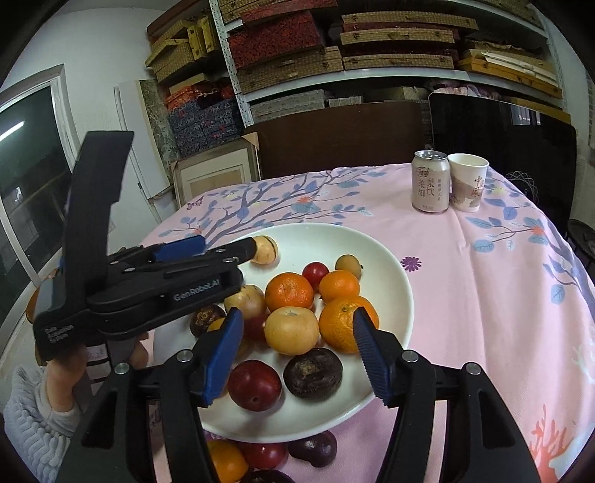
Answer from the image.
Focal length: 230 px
How wide must the gripper open to fit around the pale yellow fruit seen at x=292, y=333?
Answer: I'd put it at 0.039 metres.
So which is further, the white oval plate or the drink can?
Answer: The drink can is deeper.
The paper cup seen at x=468, y=168 from the pale yellow fruit seen at x=292, y=333, distance?
Answer: Best guess: 0.327 metres.
